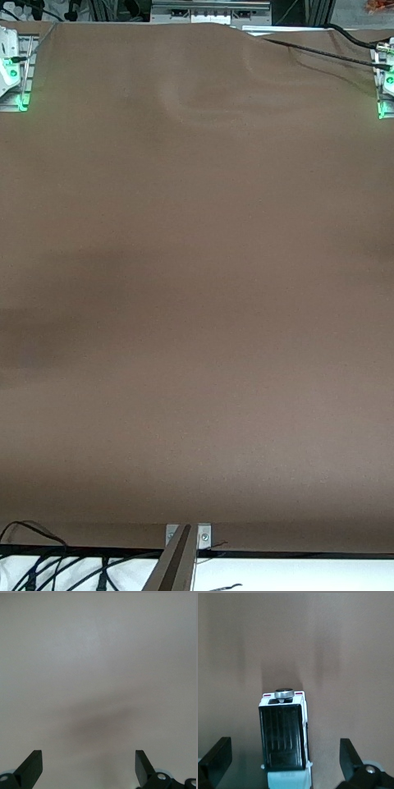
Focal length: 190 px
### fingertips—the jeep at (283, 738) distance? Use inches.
0.6 inches

